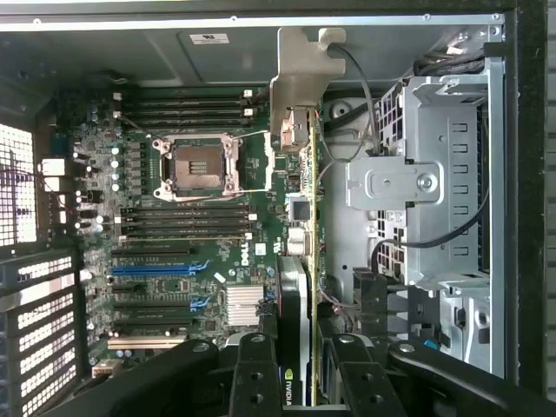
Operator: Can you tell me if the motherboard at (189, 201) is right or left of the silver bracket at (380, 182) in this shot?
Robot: left
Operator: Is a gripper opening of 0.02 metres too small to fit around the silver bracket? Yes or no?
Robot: yes
